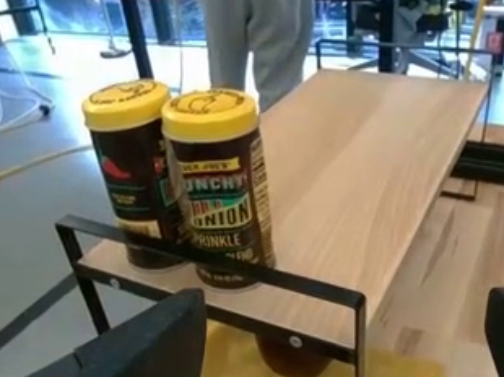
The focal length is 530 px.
wondering how long the yellow-lidded spice jar at (210, 117) is
Tell me briefly. It's 9.1 cm long.
please estimate depth for the yellow lid at (124, 106)
Tell me briefly. Roughly 27.2 cm from the viewpoint.
Jaw opening for the yellow lid at (124, 106)? Tell me briefly. 4.4 cm or so.
Please check if the yellow-lidded spice jar at (210, 117)'s width goes beyond 9 cm. no
The yellow-lidded spice jar at (210, 117) — depth? Tell me briefly. Around 25.3 cm.
